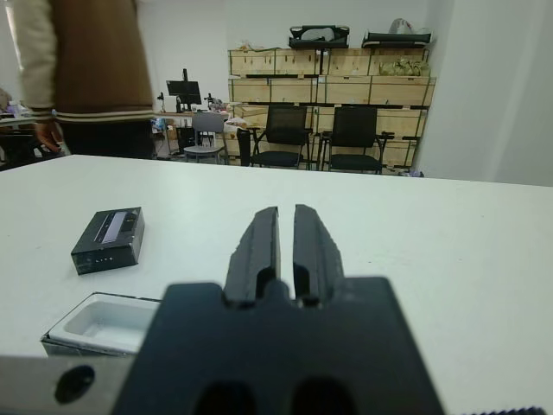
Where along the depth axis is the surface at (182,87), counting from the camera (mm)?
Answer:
3694 mm
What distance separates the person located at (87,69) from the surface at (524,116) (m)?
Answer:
2.435 m
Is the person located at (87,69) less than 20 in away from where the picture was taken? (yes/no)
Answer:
no
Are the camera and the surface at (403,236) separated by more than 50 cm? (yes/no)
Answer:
no
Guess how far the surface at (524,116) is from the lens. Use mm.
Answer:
1691 mm
